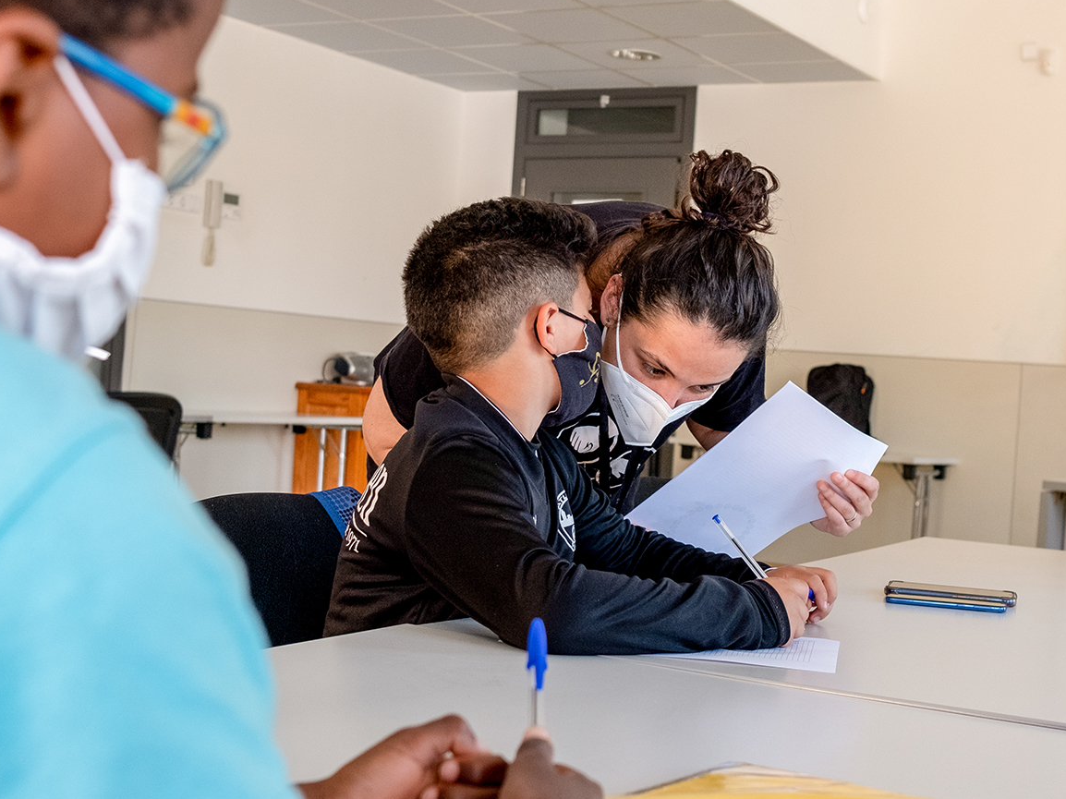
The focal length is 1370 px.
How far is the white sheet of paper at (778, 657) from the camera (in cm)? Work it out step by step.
Endpoints: (656, 656), (834, 672)
True size ~ 19.2 cm
Size in pixels = sqrt((834 - 656)**2 + (672 - 656)**2) = 179 px
Depth = focal length * true size / size in pixels = 1370 * 19.2 / 179 = 146.9 cm
